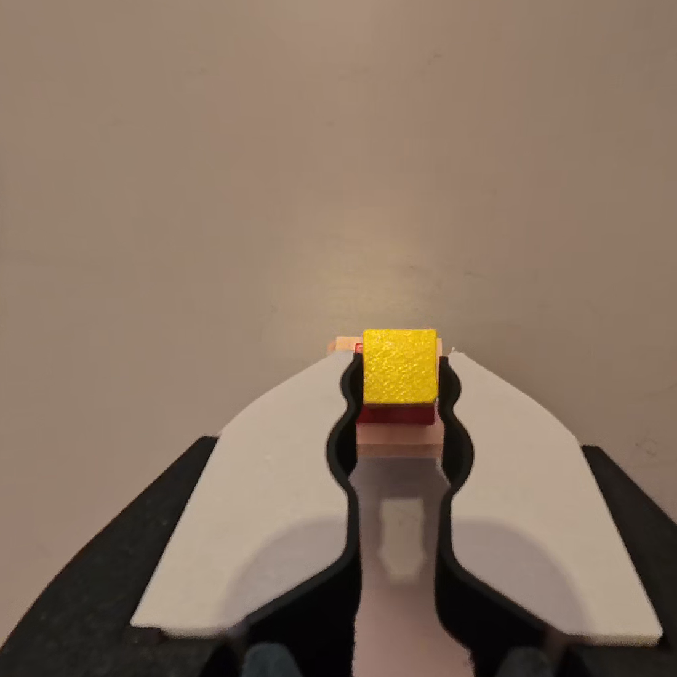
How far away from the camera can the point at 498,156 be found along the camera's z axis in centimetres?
28.7

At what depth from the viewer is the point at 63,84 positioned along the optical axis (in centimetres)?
31.6

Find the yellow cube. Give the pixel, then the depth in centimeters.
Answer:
[399, 365], 13.1 centimeters

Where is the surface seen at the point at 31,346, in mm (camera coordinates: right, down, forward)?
(-155, 8, 285)

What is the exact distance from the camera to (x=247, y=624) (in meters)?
0.061

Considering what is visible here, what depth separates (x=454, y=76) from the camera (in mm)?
299

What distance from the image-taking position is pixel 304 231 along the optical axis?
11.28 inches

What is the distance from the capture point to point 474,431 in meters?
0.092

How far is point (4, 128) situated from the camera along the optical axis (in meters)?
0.313

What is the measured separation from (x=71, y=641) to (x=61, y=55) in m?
0.341

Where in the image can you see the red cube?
(395,416)

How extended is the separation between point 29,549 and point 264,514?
245 millimetres

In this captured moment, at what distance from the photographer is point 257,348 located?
0.901ft

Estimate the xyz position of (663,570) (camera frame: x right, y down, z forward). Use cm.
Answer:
(4.7, 3.3, 6.2)

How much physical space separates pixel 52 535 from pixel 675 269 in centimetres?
36.2
